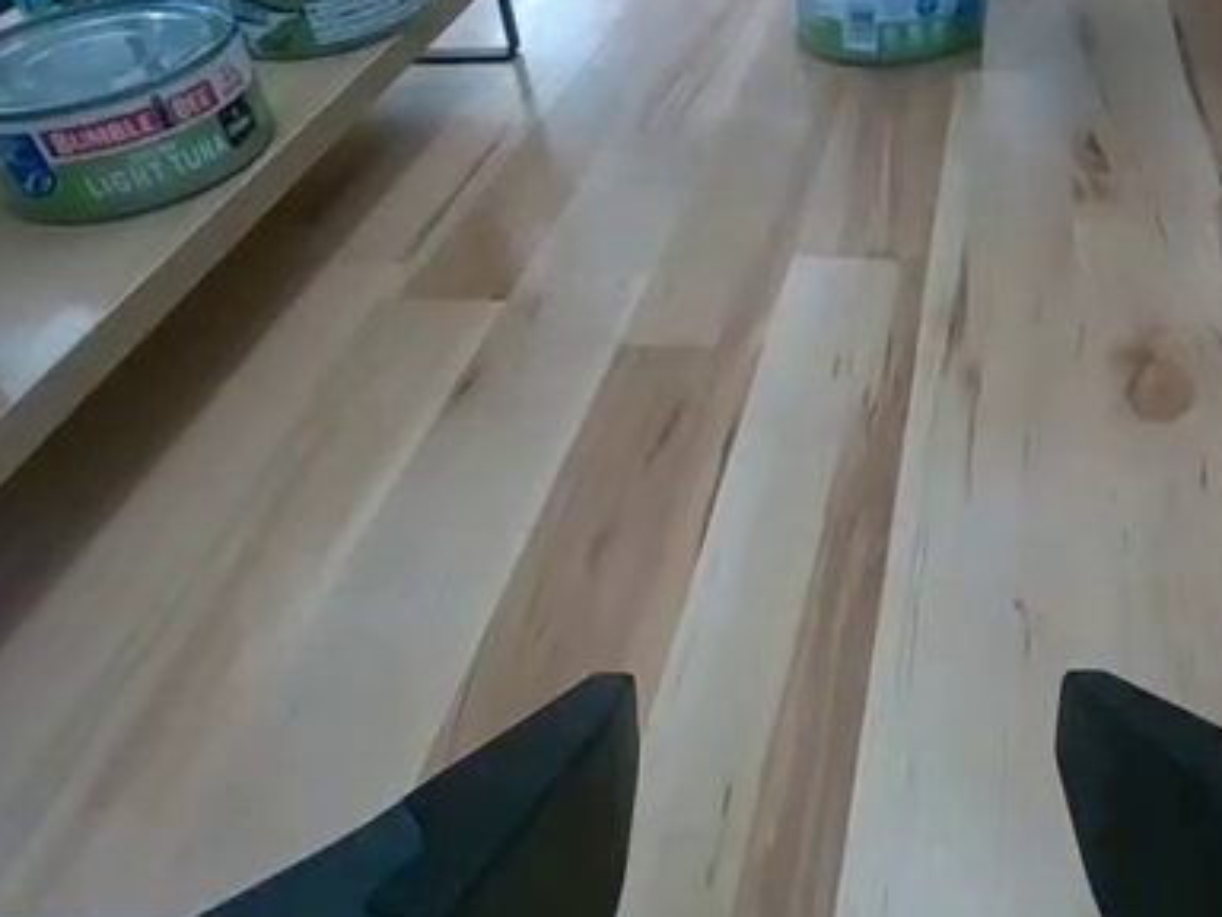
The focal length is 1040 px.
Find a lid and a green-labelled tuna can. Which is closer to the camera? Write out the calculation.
Lid: pixel (77, 58), depth ≈ 29.4 cm
Green-labelled tuna can: pixel (870, 23), depth ≈ 42.5 cm
Compare the depths: 29.4 < 42.5
Closer to the camera: lid
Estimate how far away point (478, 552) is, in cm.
25.2
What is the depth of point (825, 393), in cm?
28.3
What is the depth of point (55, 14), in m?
0.320
